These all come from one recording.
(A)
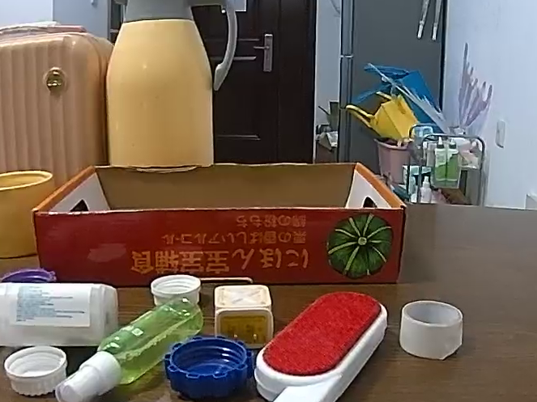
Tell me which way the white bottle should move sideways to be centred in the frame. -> right
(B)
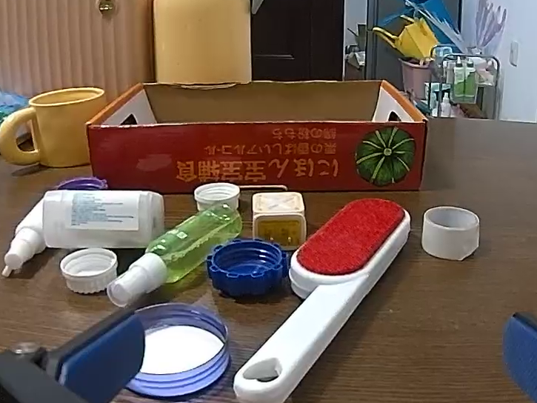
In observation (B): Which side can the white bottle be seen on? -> left
